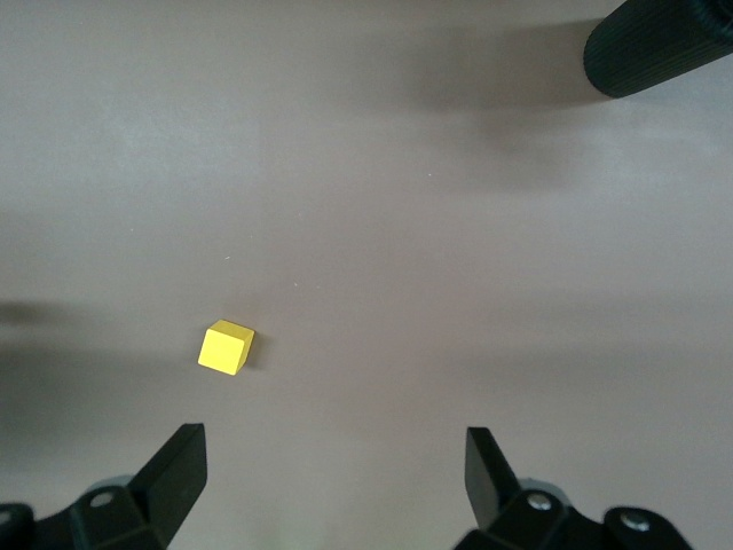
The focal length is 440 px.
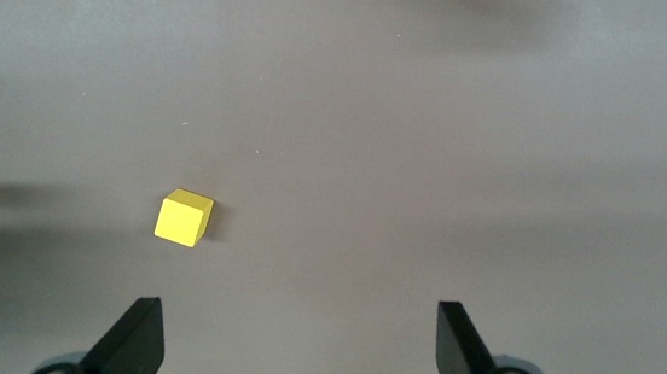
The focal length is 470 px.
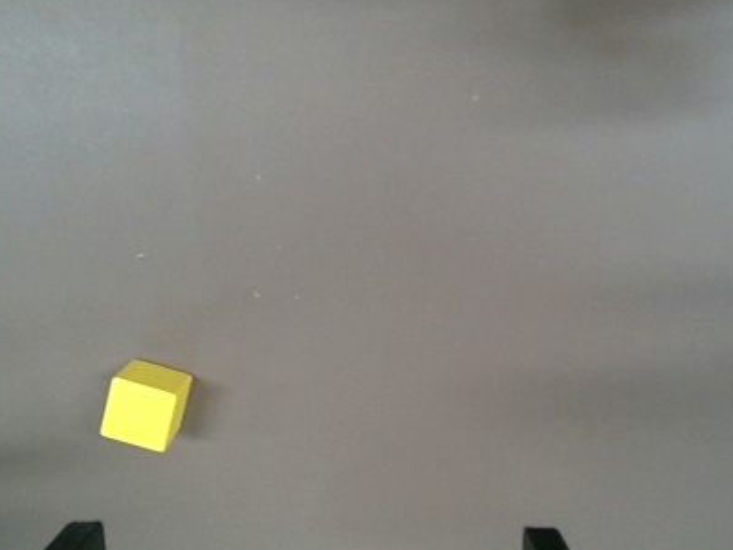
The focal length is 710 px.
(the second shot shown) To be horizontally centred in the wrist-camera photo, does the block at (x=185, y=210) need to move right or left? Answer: right
